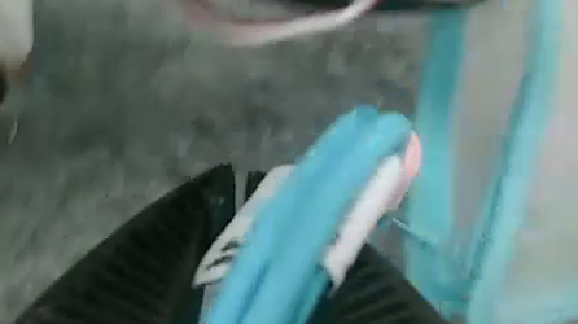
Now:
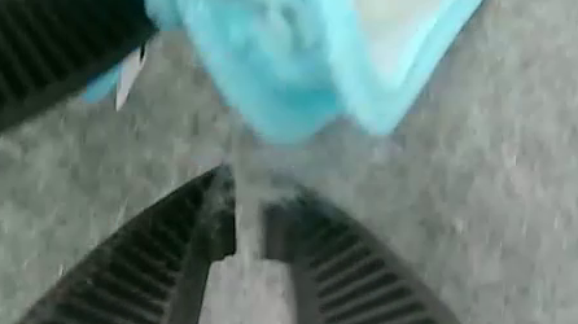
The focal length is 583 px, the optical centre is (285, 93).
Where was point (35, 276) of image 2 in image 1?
hidden
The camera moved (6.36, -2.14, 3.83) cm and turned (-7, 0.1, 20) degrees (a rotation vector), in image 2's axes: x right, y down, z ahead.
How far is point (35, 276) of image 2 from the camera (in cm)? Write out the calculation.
Match in image 1: hidden, so can't triangulate
Depth ≈ 20.8 cm
